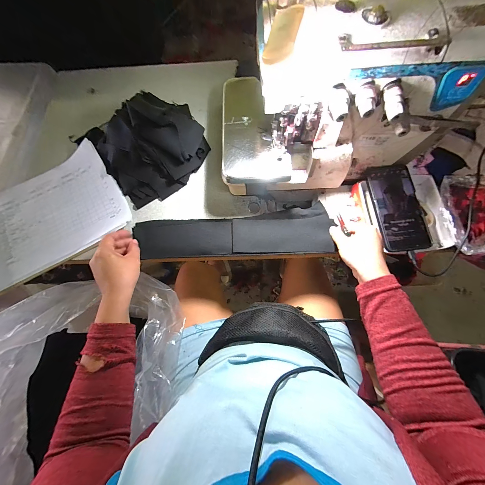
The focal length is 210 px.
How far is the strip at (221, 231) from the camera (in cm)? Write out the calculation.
Endpoints: (139, 245), (332, 224)
Real size ≈ 38.8 cm
Apparent size = sqrt((332 - 139)^2 + (245 - 224)^2) = 194 px
Depth = focal length * real size / apparent size = 210 * 38.8 / 194 = 42.0 cm
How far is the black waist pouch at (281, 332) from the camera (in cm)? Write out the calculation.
Endpoints: (197, 360), (345, 378)
Real size ≈ 27.8 cm
Apparent size = sqrt((345 - 197)^2 + (378 - 360)^2) = 149 px
Depth = focal length * real size / apparent size = 210 * 27.8 / 149 = 39.2 cm
